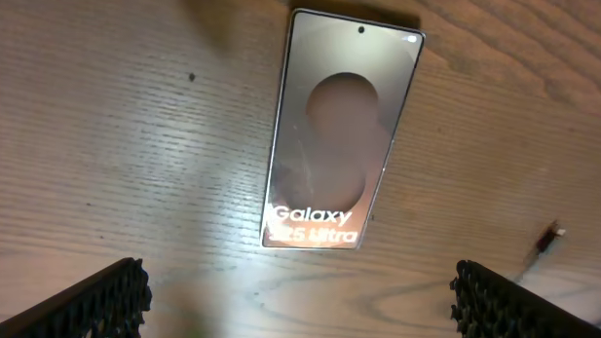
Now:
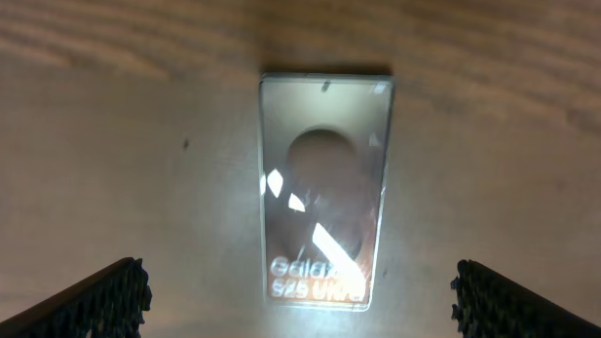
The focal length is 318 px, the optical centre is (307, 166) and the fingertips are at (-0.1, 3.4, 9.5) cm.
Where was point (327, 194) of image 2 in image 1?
[342, 143]
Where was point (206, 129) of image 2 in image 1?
[220, 60]
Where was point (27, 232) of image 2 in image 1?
out of view
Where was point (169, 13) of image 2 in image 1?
out of view
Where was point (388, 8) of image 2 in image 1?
out of view
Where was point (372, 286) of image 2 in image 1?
[364, 232]
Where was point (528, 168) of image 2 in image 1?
[505, 127]
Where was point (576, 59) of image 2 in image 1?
[564, 35]
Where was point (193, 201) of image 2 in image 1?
[192, 142]
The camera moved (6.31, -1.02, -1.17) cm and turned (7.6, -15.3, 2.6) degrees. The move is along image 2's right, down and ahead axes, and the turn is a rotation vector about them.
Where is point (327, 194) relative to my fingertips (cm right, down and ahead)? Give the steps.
Same point in image 1: (342, 143)
Lens distortion: small
Without the rotation = (342, 143) rotated by (-7.6, 15.3, -2.6) degrees = (433, 182)
Parallax in x = 433 - 327 = 106 px
Pixels from centre = 433 - 307 = 126 px
Depth = (focal length * move right - pixels from centre * move ahead) / parallax = (318 * 6.31 - 126 * (-1.17)) / 106 = (2006.58 - (-147.42)) / 106 = 2154 / 106 = 20.3 cm
Right of the camera = (x - centre x) * depth / focal length = (327 - 307) * 20.3 / 318 = 1.3 cm
Down from the camera = (y - centre y) * depth / focal length = (194 - 166) * 20.3 / 318 = 1.8 cm
From the fingertips = (right, down, depth) - fingertips = (1.3, 1.8, 20.3) - (-0.1, 3.4, 9.5) = (1.4, -1.6, 10.8) cm
Between the fingers? no
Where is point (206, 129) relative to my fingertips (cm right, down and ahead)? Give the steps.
Same point in image 1: (220, 60)
Lens distortion: small
Without the rotation = (220, 60) rotated by (-7.6, 15.3, -2.6) degrees = (305, 110)
Parallax in x = 305 - 206 = 99 px
Pixels from centre = 305 - 307 = -2 px
Depth = (focal length * move right - pixels from centre * move ahead) / parallax = (318 * 6.31 - (-2) * (-1.17)) / 99 = (2006.58 - 2.34) / 99 = 2004.24 / 99 = 20.2 cm
Right of the camera = (x - centre x) * depth / focal length = (206 - 307) * 20.2 / 318 = -6.4 cm
Down from the camera = (y - centre y) * depth / focal length = (129 - 166) * 20.2 / 318 = -2.4 cm
From the fingertips = (right, down, depth) - fingertips = (-6.4, -2.4, 20.2) - (-0.1, 3.4, 9.5) = (-6.3, -5.8, 10.7) cm
Between the fingers? no
